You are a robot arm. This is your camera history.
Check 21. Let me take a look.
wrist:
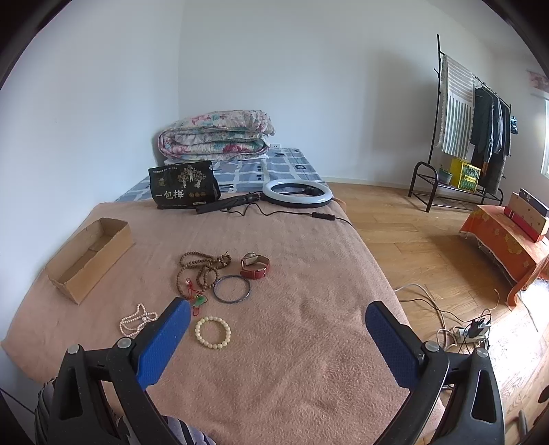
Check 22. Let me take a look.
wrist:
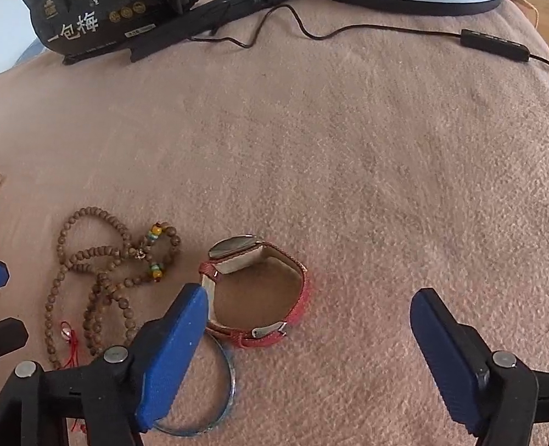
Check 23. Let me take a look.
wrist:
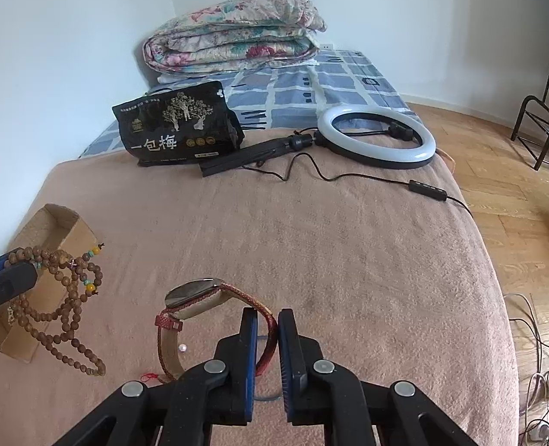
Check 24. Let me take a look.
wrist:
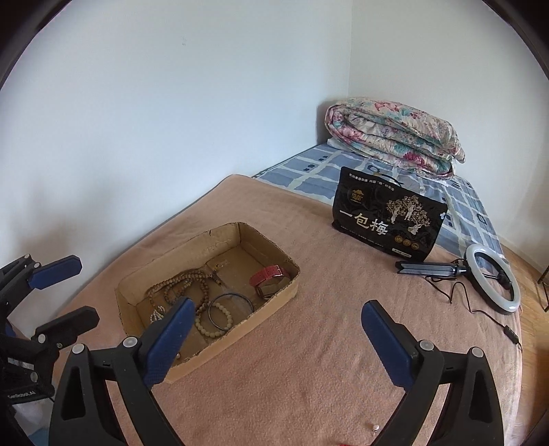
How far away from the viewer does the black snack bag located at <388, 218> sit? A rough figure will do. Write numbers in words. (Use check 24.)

thirty-nine centimetres

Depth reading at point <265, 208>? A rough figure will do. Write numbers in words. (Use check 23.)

thirty-nine centimetres

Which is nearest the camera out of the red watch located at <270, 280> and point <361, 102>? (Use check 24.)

the red watch located at <270, 280>

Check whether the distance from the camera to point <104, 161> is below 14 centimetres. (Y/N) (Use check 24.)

N

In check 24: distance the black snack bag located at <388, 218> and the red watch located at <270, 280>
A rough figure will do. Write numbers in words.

twenty-seven centimetres

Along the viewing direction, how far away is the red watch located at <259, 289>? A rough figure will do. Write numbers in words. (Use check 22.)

eighteen centimetres

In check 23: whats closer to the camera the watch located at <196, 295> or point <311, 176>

the watch located at <196, 295>

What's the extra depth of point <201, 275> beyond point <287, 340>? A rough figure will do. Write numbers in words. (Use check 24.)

six centimetres

